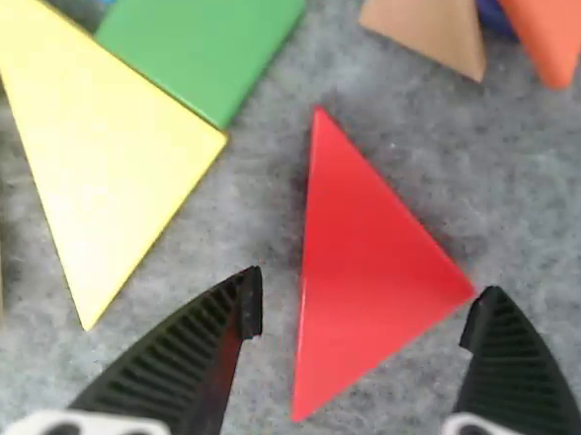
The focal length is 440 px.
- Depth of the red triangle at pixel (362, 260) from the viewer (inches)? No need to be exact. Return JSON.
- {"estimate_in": 5}
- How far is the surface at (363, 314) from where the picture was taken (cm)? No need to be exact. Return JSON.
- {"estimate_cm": 13}
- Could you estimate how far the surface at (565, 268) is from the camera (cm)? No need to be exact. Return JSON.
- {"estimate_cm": 13}
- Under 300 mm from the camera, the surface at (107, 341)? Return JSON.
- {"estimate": true}
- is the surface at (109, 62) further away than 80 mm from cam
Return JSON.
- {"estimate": true}
